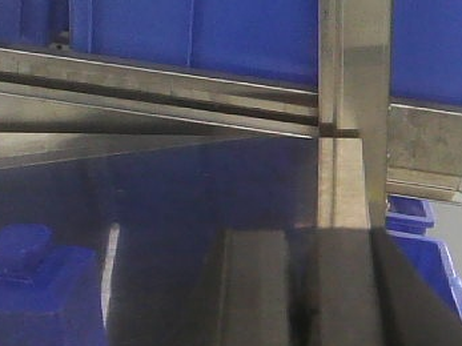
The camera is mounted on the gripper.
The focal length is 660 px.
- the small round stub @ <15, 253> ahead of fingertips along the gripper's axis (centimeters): 12
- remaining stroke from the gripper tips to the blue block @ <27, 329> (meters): 0.10
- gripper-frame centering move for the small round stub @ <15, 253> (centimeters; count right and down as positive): [-11, 8]
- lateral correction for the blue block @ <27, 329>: left
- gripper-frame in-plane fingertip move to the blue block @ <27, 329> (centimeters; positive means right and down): [-10, 10]
